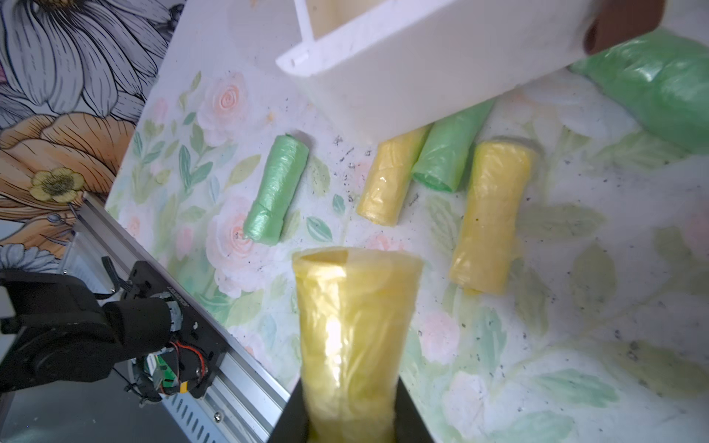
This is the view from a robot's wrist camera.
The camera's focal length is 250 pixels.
[request] Find the real distance, not the image one, between the green roll @ (449, 154) and the surface at (609, 392). Give it in meters.
[reply] roughly 0.184 m
[request] need distance the surface at (439, 383) to the surface at (325, 48)
Give it in meters.
[reply] roughly 0.226 m
[request] Measure the straight-line distance from the surface at (475, 170) to the surface at (593, 248). Give it in meters.
[reply] roughly 0.095 m
[request] Distance of the green roll @ (449, 154) from the lens in meters?
[reply] roughly 0.190 m
